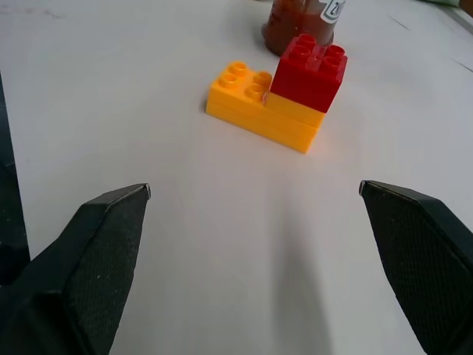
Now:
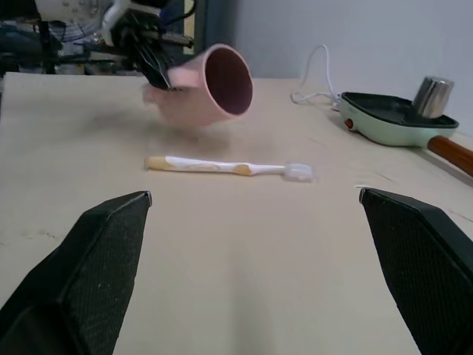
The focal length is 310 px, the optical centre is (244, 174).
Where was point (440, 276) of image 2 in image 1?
on the gripper
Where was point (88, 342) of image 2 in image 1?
on the gripper
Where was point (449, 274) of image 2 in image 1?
on the gripper
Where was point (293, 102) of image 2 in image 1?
out of view
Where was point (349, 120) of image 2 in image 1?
out of view
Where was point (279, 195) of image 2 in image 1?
hidden
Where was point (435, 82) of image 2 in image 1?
out of view
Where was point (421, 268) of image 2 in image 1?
on the gripper
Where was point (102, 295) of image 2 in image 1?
on the gripper
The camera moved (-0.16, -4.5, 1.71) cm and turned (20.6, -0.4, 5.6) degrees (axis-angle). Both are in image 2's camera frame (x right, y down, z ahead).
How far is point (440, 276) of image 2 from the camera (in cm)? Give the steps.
Match in image 1: it moves with the camera, so can't triangulate
Depth ≈ 6.4 cm
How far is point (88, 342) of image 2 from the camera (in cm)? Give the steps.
Match in image 1: it moves with the camera, so can't triangulate
Depth ≈ 6.0 cm
